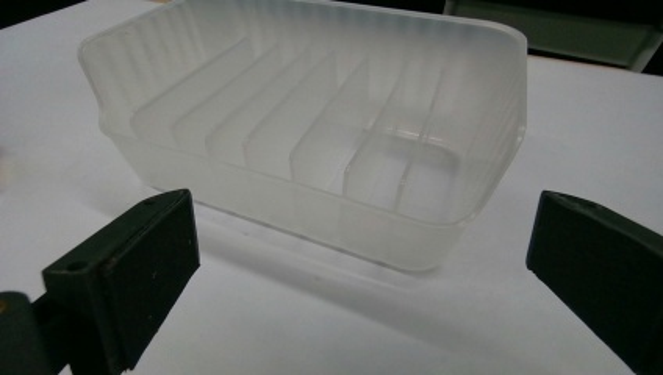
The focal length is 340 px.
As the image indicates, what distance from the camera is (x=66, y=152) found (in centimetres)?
26.4

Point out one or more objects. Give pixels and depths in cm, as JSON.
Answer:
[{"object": "tray", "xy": [313, 133], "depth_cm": 18.6}]

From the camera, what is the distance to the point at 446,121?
25.6 cm

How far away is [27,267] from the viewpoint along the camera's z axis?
19.2 centimetres

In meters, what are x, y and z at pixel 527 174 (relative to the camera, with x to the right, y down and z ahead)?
(0.144, -0.009, 0.247)

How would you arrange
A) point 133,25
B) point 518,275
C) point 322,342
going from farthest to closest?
1. point 133,25
2. point 518,275
3. point 322,342

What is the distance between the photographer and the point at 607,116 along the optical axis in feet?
0.991

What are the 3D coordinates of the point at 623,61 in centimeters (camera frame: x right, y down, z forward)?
(119.0, -51.1, 137.5)

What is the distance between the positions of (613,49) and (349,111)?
65.79 inches

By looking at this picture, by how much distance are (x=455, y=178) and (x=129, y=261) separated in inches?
8.58

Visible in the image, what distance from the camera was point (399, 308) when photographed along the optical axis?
17.5 cm

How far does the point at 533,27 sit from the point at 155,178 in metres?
1.690

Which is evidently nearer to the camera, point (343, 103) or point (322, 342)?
point (322, 342)

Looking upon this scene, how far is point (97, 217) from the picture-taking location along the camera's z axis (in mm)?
217

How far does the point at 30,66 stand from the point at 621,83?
24.69 inches

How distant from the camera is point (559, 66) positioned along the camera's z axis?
0.371 meters

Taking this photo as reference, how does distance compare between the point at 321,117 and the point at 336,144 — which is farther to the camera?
the point at 336,144

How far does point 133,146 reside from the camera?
19.8 cm
